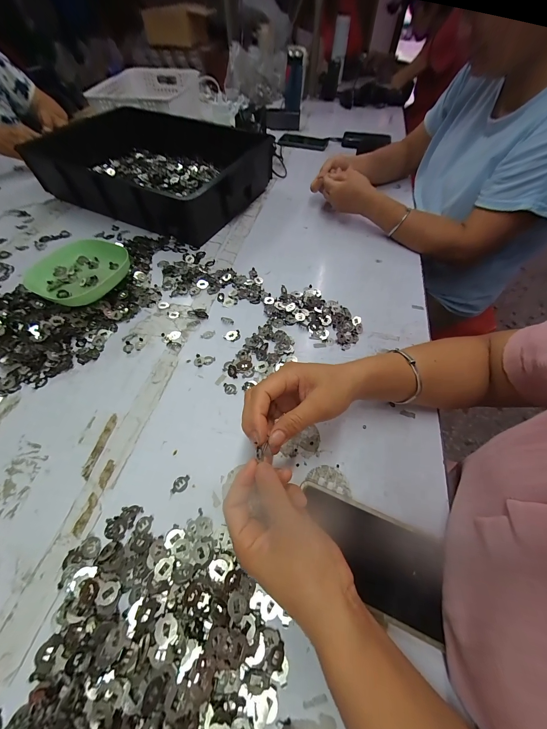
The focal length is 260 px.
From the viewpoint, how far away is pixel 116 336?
42.5 centimetres

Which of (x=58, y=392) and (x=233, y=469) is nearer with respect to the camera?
(x=233, y=469)

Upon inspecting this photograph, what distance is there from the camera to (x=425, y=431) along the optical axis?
0.335 meters

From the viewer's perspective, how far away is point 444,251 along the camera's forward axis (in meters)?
0.527

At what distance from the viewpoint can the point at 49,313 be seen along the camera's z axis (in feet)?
1.362

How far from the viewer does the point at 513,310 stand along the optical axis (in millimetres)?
1633

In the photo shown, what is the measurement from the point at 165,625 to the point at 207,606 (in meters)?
0.035

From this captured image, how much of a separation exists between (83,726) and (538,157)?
840 mm

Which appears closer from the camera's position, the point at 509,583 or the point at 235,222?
the point at 509,583

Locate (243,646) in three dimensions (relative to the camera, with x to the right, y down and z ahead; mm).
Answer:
(-25, 239, 223)

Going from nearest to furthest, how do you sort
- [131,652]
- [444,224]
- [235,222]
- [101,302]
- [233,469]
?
[131,652] < [233,469] < [101,302] < [444,224] < [235,222]

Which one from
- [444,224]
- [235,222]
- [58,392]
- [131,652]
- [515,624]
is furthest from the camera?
[235,222]

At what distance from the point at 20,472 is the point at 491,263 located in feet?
3.018

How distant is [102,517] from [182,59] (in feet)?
5.857

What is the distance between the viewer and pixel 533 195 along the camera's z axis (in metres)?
0.428

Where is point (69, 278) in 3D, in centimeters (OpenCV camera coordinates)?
(-35.2, -14.9, 45.6)

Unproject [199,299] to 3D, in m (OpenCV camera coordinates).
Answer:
(-0.133, -0.116, 0.473)

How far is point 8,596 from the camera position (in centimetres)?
25.1

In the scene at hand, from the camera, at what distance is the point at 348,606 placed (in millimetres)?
194

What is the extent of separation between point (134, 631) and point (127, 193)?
0.669 metres

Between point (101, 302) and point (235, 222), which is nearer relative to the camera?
point (101, 302)

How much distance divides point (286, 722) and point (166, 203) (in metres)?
0.737

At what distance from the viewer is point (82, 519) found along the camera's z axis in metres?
0.286
